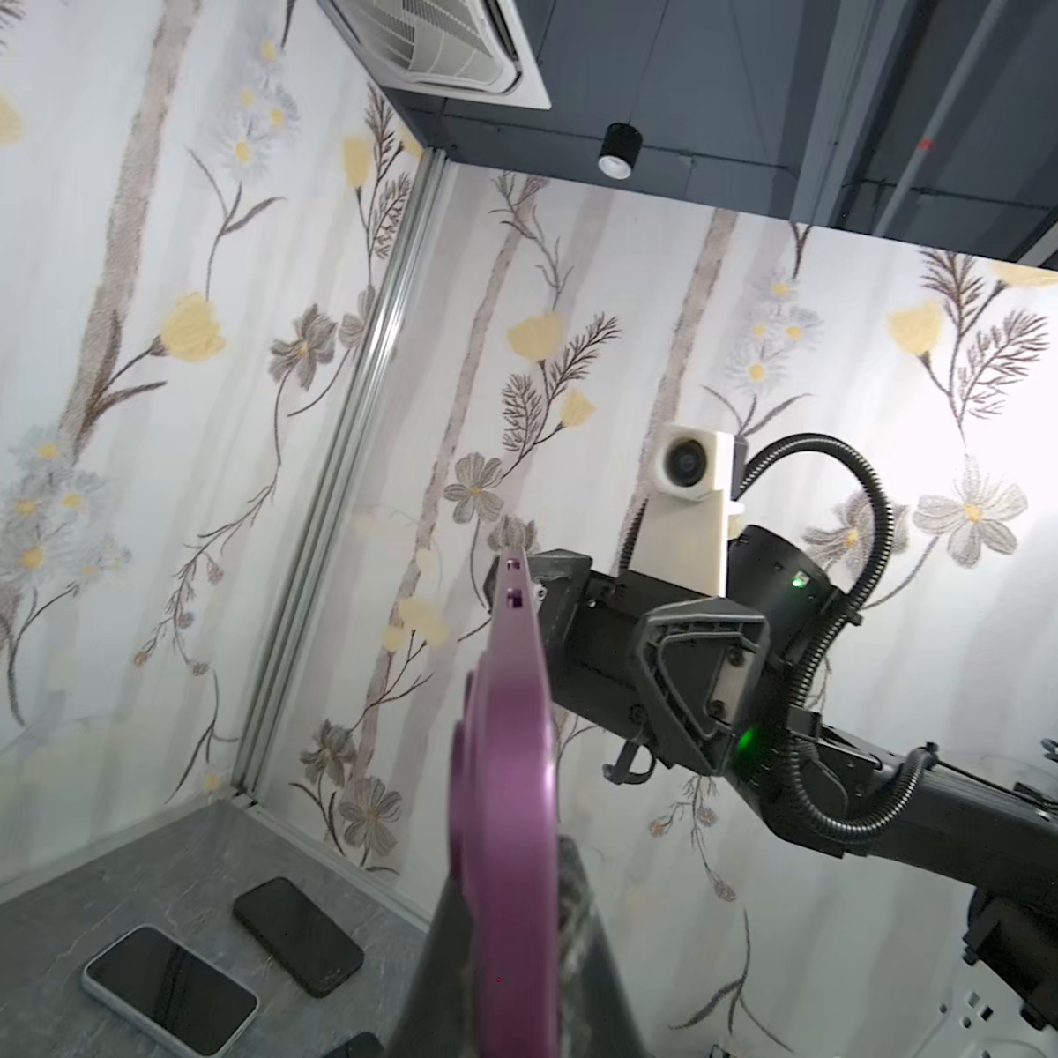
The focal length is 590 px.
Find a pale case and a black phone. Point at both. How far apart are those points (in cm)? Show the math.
Pale case: pixel (171, 989), depth: about 54.5 cm
Black phone: pixel (299, 936), depth: about 65.1 cm
Difference in the image plane: about 8.3 cm
Depth difference = 65.1 - 54.5 = 10.6 cm
Straight-line distance = sqrt(difference in the image plane^2 + depth difference^2) = sqrt(8.3^2 + 10.6^2) = 13.5 cm
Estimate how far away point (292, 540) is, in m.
0.900
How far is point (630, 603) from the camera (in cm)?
27.9
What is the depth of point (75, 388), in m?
0.560
